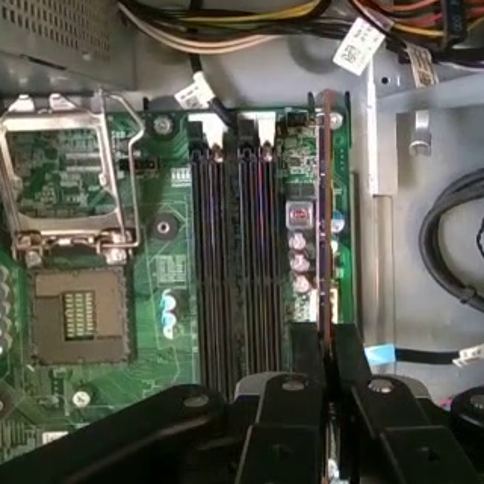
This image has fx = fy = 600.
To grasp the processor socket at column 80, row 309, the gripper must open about 1.5 inches.
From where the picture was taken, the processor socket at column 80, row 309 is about 10.0 inches away.
